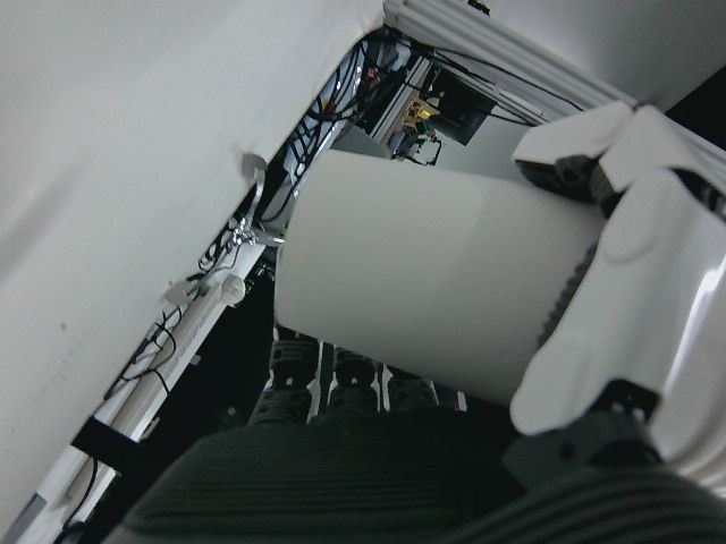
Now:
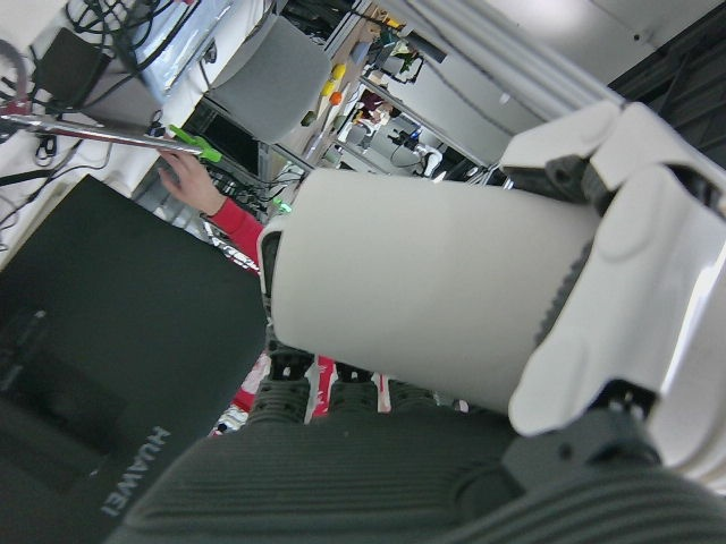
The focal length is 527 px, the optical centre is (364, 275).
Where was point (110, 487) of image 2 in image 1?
out of view
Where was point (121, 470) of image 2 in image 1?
out of view
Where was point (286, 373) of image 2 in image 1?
on the gripper
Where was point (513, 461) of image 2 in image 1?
on the gripper
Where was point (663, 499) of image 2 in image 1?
on the gripper
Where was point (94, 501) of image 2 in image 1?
out of view
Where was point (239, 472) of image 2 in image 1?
on the gripper
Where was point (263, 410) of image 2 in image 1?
on the gripper
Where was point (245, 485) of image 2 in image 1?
on the gripper
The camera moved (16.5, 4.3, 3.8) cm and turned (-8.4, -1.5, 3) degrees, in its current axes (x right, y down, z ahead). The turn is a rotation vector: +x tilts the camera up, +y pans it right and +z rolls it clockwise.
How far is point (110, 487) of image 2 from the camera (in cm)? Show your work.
In image 1: out of view, so can't triangulate
Estimated depth ≈ 58.6 cm
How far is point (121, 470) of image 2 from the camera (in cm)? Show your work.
In image 1: out of view, so can't triangulate
Estimated depth ≈ 58.9 cm
